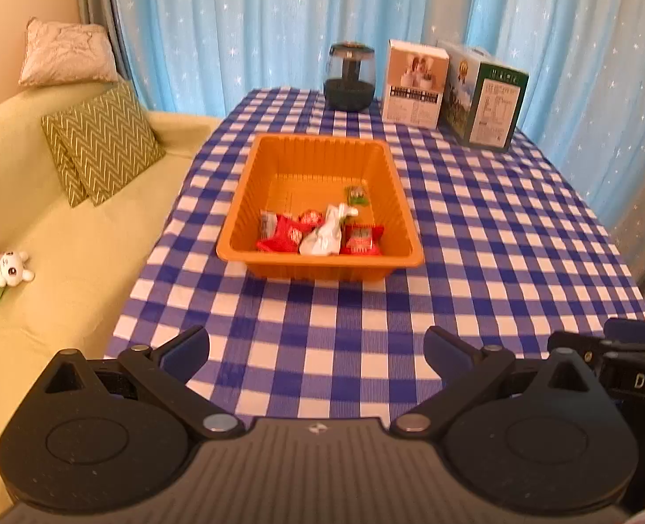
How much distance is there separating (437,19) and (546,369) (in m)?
0.931

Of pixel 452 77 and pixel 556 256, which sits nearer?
pixel 556 256

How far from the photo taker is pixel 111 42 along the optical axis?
0.970 metres

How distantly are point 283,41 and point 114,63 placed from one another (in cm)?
74.4

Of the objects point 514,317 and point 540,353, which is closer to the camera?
point 540,353

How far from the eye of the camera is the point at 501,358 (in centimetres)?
8.3

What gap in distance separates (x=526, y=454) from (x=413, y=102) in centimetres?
76.1

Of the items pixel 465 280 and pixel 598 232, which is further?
pixel 598 232

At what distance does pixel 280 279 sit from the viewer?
1.269 ft

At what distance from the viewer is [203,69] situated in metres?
1.082

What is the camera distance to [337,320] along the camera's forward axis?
1.167 feet

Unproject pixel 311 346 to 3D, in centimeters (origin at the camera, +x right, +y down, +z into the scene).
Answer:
(-1.1, 8.7, 33.1)

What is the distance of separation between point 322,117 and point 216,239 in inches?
17.24

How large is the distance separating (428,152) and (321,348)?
0.475m

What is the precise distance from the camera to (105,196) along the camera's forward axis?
39.03 inches

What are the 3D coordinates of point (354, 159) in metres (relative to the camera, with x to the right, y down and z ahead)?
(0.053, -0.166, 0.516)

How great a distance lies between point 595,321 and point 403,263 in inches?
12.96

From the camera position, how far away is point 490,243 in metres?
0.453

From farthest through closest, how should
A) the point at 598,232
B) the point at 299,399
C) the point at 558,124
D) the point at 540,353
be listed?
the point at 558,124, the point at 598,232, the point at 540,353, the point at 299,399

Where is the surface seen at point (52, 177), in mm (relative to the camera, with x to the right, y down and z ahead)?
(-1017, -306, 900)

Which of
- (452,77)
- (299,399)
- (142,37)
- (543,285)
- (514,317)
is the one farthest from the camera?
(142,37)

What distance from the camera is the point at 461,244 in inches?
17.55

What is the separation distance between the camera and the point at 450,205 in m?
0.506
